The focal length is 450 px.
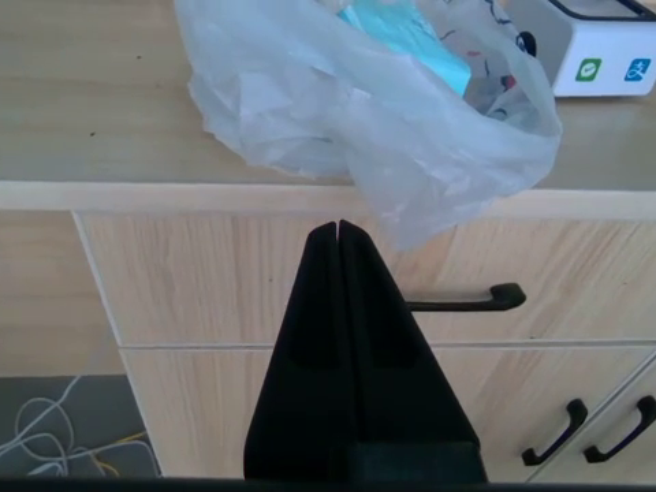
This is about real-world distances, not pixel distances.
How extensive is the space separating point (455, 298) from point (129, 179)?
247 mm

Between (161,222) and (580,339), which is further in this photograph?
(580,339)

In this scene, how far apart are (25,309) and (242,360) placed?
91.4cm

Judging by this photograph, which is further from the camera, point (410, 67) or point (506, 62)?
point (506, 62)

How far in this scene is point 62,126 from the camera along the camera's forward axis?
0.273 metres

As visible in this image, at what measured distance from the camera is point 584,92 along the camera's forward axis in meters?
0.339

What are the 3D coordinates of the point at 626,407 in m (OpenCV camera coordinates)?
(0.319, 0.174, 0.480)

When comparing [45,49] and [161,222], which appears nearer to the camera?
[161,222]

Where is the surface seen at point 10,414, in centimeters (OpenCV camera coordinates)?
(-83.7, 44.6, 110.8)

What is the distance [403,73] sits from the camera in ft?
0.619

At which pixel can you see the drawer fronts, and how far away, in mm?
(211, 279), 309 mm

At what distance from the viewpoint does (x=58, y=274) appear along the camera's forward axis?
3.121ft

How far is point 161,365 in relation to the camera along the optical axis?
1.219 feet

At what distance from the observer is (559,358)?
1.339ft

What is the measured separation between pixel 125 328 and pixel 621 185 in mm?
363

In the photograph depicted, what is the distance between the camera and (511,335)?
1.246 feet

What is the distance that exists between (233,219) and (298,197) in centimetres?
4.5

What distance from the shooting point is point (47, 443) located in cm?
107.1
